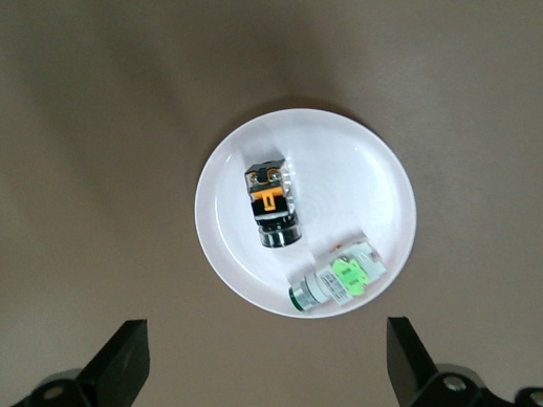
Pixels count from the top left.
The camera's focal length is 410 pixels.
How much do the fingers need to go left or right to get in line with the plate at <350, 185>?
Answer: 5.9 cm to the right
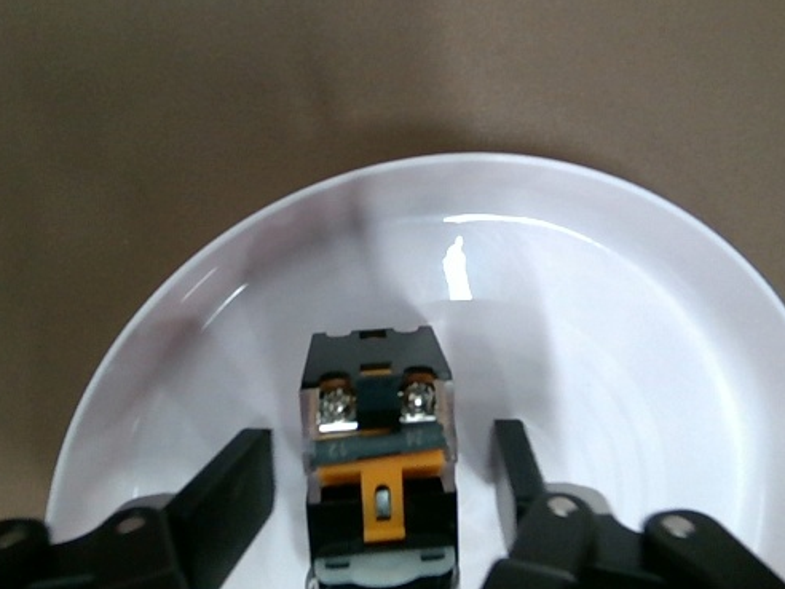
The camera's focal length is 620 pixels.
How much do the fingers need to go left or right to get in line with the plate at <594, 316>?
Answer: 5.3 cm to the right
